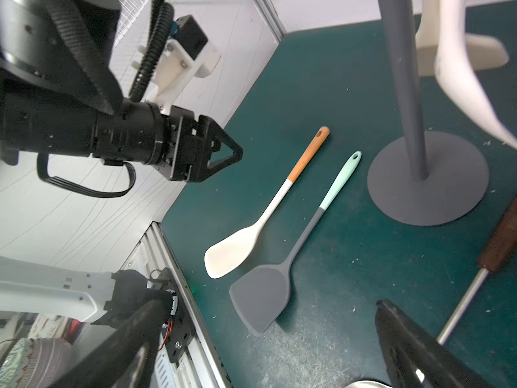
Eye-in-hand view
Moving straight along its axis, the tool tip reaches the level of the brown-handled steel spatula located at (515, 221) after 0.128 metres.
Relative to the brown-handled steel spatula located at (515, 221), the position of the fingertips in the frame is lower.
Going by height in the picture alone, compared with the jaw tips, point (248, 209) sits higher.
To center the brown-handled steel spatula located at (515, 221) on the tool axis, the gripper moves 0.260 metres right and 0.042 metres down.
